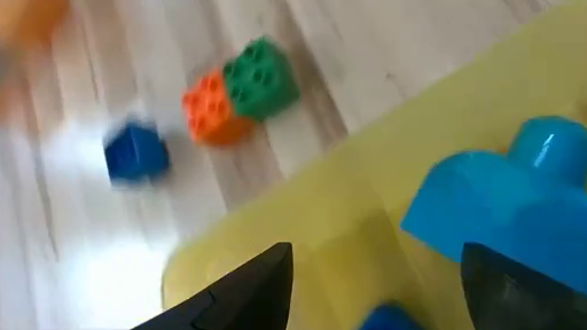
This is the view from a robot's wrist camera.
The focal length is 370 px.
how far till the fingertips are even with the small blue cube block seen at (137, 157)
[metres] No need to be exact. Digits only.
0.13
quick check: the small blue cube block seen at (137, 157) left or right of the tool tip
left
